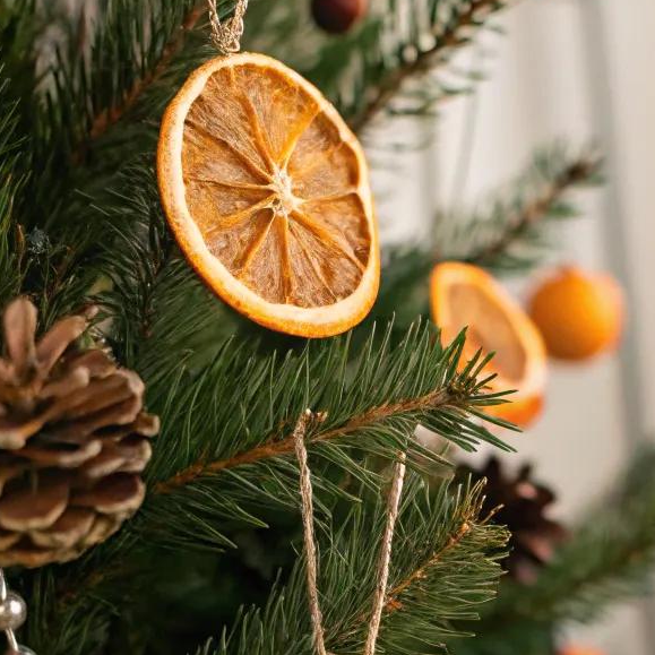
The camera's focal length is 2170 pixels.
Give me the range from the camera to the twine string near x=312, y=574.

18.0 inches

